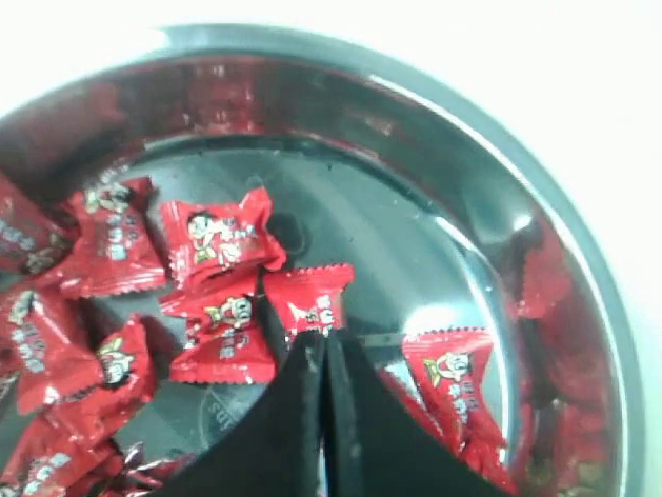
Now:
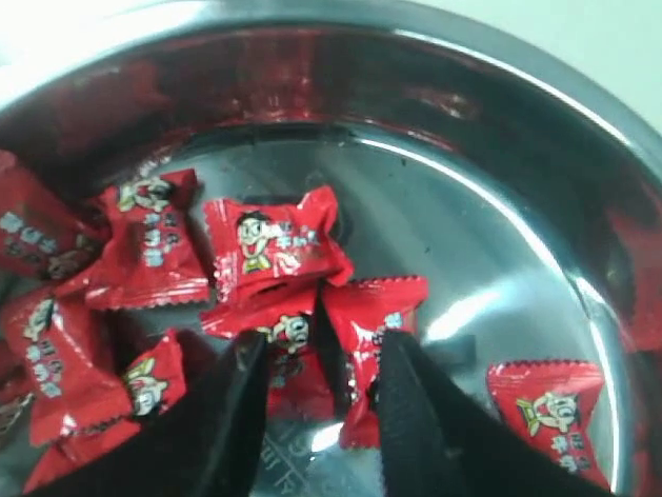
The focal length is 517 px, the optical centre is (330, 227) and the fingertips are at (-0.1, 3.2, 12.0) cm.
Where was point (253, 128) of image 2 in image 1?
[202, 139]
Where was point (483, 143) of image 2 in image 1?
[395, 151]
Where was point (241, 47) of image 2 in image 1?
[189, 72]
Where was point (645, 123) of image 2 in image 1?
[518, 143]
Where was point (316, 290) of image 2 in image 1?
[257, 274]
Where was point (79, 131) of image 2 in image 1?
[48, 144]
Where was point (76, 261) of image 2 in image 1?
[51, 257]
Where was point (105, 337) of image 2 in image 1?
[79, 320]
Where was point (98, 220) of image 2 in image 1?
[68, 221]
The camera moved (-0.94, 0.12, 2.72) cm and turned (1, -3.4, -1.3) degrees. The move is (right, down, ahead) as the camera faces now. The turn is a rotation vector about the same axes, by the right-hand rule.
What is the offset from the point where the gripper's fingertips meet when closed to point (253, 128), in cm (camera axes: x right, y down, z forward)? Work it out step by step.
Same point in image 1: (202, 139)
Lens distortion: small
With the camera's turn undone = (202, 139) rotated by (-1, 3.4, 1.3) degrees = (236, 147)
Parallax in y = 147 − 128 = 19 px
Pixels from centre = 147 − 227 = -80 px
Depth = (focal length × move down − pixels from centre × move ahead) / parallax = (517 × 0.12 − (-80) × 2.72) / 19 = (62.04 − (-217.6)) / 19 = 279.64 / 19 = 14.7 cm
Right of the camera = (x − centre x) × depth / focal length = (253 − 330) × 14.7 / 517 = -2.2 cm
Down from the camera = (y − centre y) × depth / focal length = (128 − 227) × 14.7 / 517 = -2.8 cm
Offset = (right, down, depth) − fingertips = (-2.2, -2.8, 14.7) − (-0.1, 3.2, 12.0) = (-2.1, -6.0, 2.7) cm
Would the fingertips close on that exact spot? no
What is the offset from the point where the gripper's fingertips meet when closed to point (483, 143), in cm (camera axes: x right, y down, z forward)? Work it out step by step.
Same point in image 1: (395, 151)
Lens distortion: small
With the camera's turn undone = (395, 151) rotated by (-1, 3.4, 1.3) degrees = (428, 161)
Parallax in x = 428 − 483 = -55 px
Pixels from centre = 428 − 330 = 98 px
Depth = (focal length × move right − pixels from centre × move ahead) / parallax = (517 × (-0.94) − 98 × 2.72) / (-55) = (-485.98 − 266.56) / (-55) = -752.54 / (-55) = 13.7 cm
Right of the camera = (x − centre x) × depth / focal length = (483 − 330) × 13.7 / 517 = 4.1 cm
Down from the camera = (y − centre y) × depth / focal length = (143 − 227) × 13.7 / 517 = -2.2 cm
Offset = (right, down, depth) − fingertips = (4.1, -2.2, 13.7) − (-0.1, 3.2, 12.0) = (4.2, -5.4, 1.7) cm
Would the fingertips close on that exact spot? no
